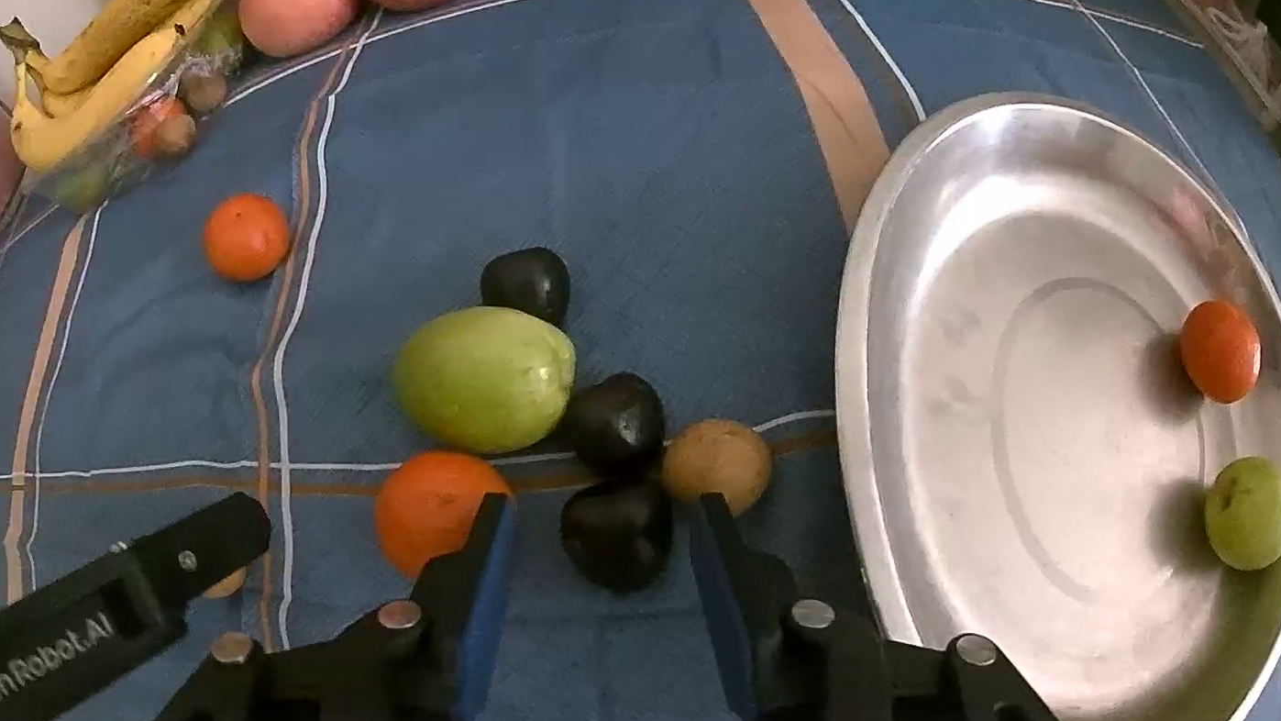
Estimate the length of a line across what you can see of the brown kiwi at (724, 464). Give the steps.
True size: about 2.7 cm
Edge pixels: (667, 449), (771, 477)
Apparent size = sqrt((771 - 667)^2 + (477 - 449)^2) = 108 px
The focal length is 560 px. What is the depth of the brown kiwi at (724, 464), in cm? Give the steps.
Distance = focal length * true size / apparent size = 560 * 2.7 / 108 = 14.0 cm
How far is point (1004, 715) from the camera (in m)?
0.051
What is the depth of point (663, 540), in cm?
13.1
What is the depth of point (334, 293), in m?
0.189
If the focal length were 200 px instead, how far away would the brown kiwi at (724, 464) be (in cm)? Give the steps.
Distance = focal length * true size / apparent size = 200 * 2.7 / 108 = 5.0 cm
